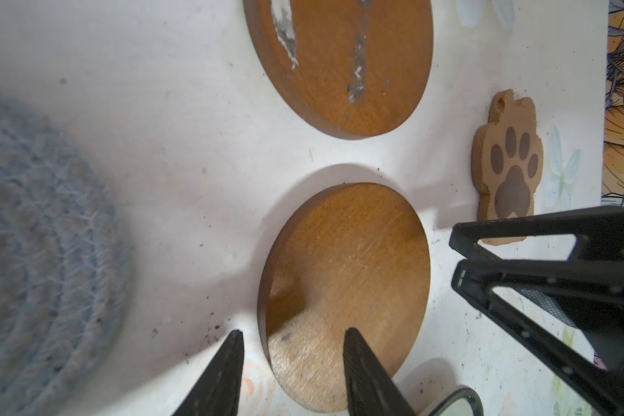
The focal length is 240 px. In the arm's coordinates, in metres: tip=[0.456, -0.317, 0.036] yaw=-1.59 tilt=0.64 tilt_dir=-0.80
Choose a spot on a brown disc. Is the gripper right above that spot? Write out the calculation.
Brown disc: at (348, 269)
Spot straight below the gripper: (281, 333)
Gap right in the image ≈ 0.037 m
Gap up in the image ≈ 0.021 m
Image right, in the arm's axes = (cos(yaw), sin(yaw)) = (cos(-1.59), sin(-1.59)) = (-0.019, -1.000)
Image up, in the arm's axes = (-sin(yaw), cos(yaw)) = (1.000, -0.019)
Move = gap right * image right + gap up * image up = 0.037 * (-0.019, -1.000) + 0.021 * (1.000, -0.019) = (0.020, -0.037) m
New position = tip + move = (0.456, -0.317) + (0.020, -0.037) = (0.476, -0.354) m
Distance to move = sqrt(0.020^2 + (-0.037)^2) = 0.042 m
Lined up (within 0.02 m)? 0.042 >= 0.02, so no
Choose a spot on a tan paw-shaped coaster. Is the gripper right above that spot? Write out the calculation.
Tan paw-shaped coaster: at (508, 145)
Spot straight below the gripper: (281, 333)
Gap right in the image ≈ 0.206 m
Gap up in the image ≈ 0.095 m
Image right, in the arm's axes = (cos(yaw), sin(yaw)) = (cos(-1.59), sin(-1.59)) = (-0.019, -1.000)
Image up, in the arm's axes = (-sin(yaw), cos(yaw)) = (1.000, -0.019)
Move = gap right * image right + gap up * image up = 0.206 * (-0.019, -1.000) + 0.095 * (1.000, -0.019) = (0.091, -0.208) m
New position = tip + move = (0.456, -0.317) + (0.091, -0.208) = (0.547, -0.525) m
Distance to move = sqrt(0.091^2 + (-0.208)^2) = 0.227 m
Lined up (within 0.02 m)? 0.227 >= 0.02, so no
